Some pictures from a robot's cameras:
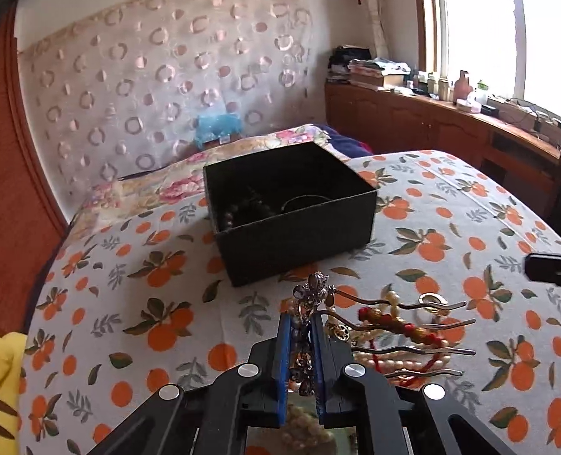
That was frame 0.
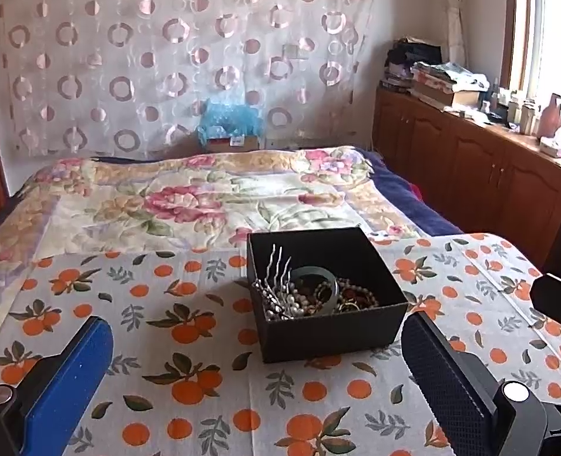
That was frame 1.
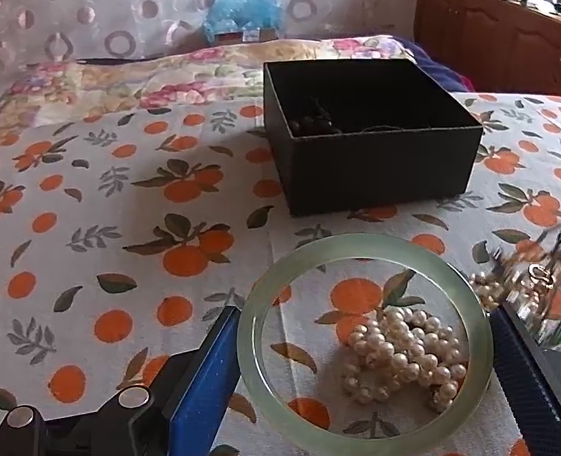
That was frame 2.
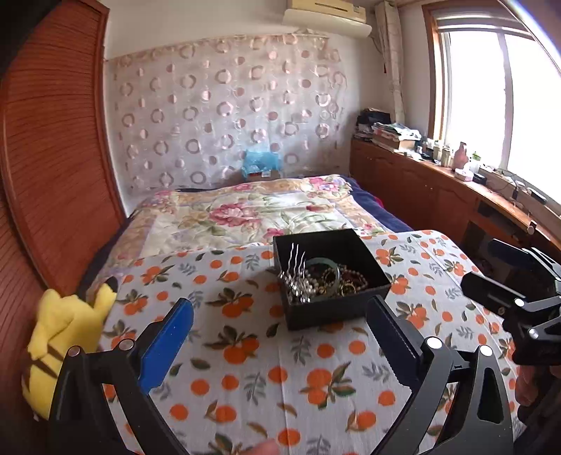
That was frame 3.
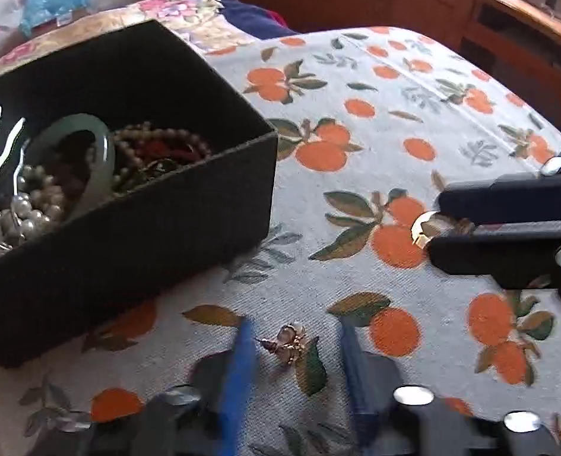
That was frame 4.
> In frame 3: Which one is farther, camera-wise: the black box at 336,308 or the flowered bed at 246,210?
The flowered bed lies farther out.
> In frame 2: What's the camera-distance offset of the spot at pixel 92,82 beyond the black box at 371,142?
About 966 mm further away.
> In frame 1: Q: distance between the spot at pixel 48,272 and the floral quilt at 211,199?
Looks like 839 mm.
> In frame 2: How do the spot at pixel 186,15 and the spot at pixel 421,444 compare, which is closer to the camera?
That's the spot at pixel 421,444.
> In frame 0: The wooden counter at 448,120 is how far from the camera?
Roughly 1078 mm from the viewpoint.
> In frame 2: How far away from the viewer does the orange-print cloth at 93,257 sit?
Close to 244 mm.
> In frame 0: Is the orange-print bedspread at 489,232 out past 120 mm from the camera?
Yes
